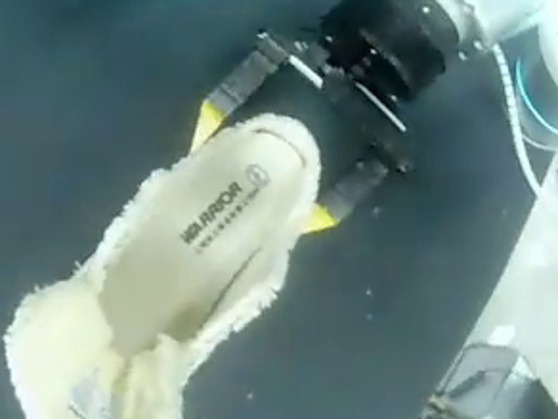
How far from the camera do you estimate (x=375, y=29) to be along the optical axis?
211 millimetres

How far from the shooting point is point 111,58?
291 millimetres

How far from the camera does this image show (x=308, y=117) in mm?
321

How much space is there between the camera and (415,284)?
317 millimetres

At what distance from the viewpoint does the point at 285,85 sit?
32.3 centimetres

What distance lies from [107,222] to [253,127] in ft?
0.388

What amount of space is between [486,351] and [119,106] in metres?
1.066

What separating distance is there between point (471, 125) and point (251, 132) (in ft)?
0.795

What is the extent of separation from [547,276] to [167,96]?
5.205 feet

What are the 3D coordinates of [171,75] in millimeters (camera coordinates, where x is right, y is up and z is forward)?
(-79, 109, 300)

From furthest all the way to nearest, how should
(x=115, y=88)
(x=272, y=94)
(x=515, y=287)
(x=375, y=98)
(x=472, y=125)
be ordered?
1. (x=515, y=287)
2. (x=472, y=125)
3. (x=272, y=94)
4. (x=115, y=88)
5. (x=375, y=98)

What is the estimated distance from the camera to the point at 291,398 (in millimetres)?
270

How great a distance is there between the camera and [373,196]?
32.2 centimetres

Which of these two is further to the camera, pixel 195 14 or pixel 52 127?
pixel 195 14

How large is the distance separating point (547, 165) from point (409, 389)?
0.318 metres

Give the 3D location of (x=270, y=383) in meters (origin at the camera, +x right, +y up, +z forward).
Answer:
(-0.004, -0.123, 0.268)

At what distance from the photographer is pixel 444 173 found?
349mm

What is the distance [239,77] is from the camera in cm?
26.5

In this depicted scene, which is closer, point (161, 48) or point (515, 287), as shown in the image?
point (161, 48)

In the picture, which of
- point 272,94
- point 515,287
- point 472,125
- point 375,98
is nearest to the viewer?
point 375,98

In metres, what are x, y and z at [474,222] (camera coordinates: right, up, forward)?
(0.184, -0.003, 0.349)

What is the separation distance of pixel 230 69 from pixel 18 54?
0.587ft
